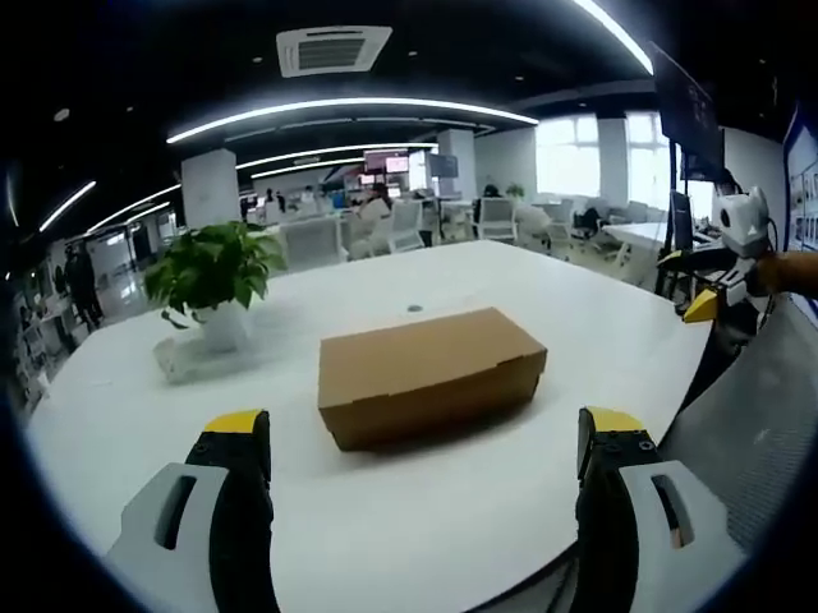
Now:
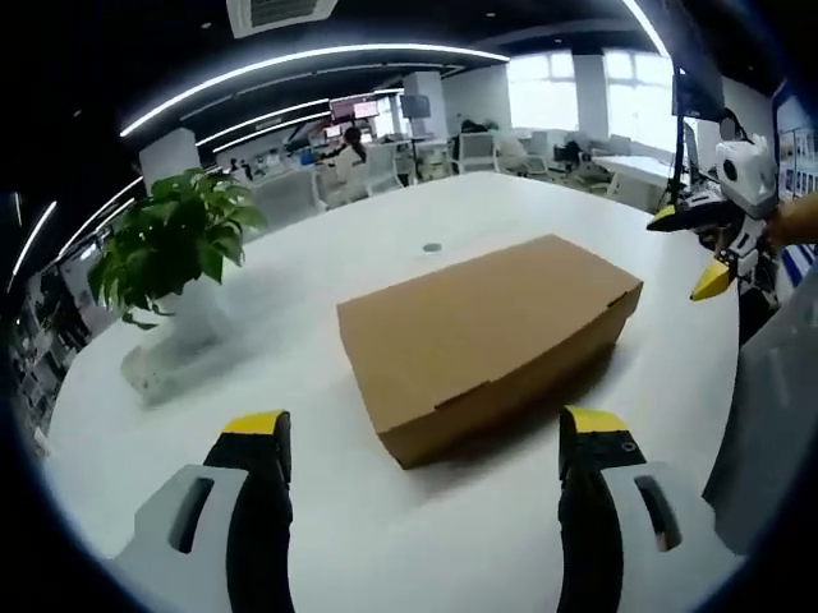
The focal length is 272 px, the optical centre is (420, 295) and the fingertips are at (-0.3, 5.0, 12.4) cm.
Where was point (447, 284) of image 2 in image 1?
[396, 336]
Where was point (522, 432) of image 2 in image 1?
[442, 441]
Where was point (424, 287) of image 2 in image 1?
[381, 337]
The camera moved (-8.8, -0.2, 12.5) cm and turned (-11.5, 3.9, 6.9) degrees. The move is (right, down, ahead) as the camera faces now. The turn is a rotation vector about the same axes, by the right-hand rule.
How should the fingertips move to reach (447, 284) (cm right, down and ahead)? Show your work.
Match in image 1: (396, 336)
Lens distortion: small
Corrected for the turn = (396, 336) rotated by (11.5, -3.9, -6.9) degrees = (379, 285)
Disparity in x = 379 - 447 = -68 px
Pixels from centre = 379 - 420 = -41 px
Depth = (focal length * move right - pixels from centre * move ahead) / disparity = (272 * (-8.8) - (-41) * 12.5) / (-68) = (-2393.6 - (-512.5)) / (-68) = -1881.1 / (-68) = 27.7 cm
Right of the camera = (x - centre x) * depth / focal length = (447 - 420) * 27.7 / 272 = 2.7 cm
Down from the camera = (y - centre y) * depth / focal length = (284 - 295) * 27.7 / 272 = -1.1 cm
From the fingertips = (right, down, depth) - fingertips = (2.7, -1.1, 27.7) - (-0.3, 5.0, 12.4) = (3.0, -6.1, 15.3) cm
Would closing now pinch that exact spot? no
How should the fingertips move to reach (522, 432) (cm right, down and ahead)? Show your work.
Match in image 1: (442, 441)
Lens distortion: too large to triangulate
Depth by eye ≈ 22.1 cm
Right of the camera ≈ 9.6 cm
Down from the camera ≈ 13.0 cm
From the fingertips = (right, down, depth) - fingertips = (9.6, 13.0, 22.1) - (-0.3, 5.0, 12.4) = (9.9, 8.0, 9.7) cm
Would closing now pinch that exact spot? no
